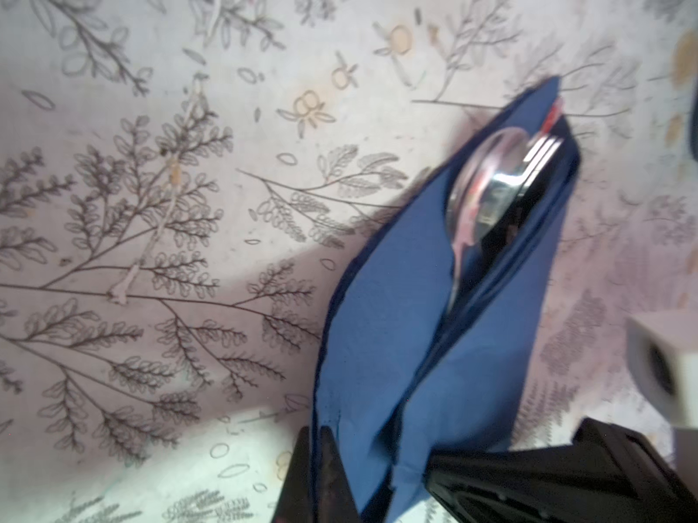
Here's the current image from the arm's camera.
Compute the depth of the utensils located at (x=494, y=181) in camera coordinates. In centimetres, please. Digits only.
12.4

Distance from camera: which is greater, the paper napkin located at (x=385, y=340) or point (x=98, y=165)?
paper napkin located at (x=385, y=340)

From the camera, how far is point (x=340, y=378)? In centimetres, please. Digits only.
11.4

please estimate depth for point (x=415, y=370)
In centimetres, please. Digits only.
13.1

What is the Euclidean distance between the paper napkin located at (x=385, y=340) and the utensils located at (x=494, y=181)? In centimetres, please. Digits only.
7.3

Range to point (x=218, y=269)? In centimetres, please. Digits only.
8.8

Which is closer to where the photo was taken from, point (x=454, y=225) or point (x=11, y=384)?
point (x=11, y=384)

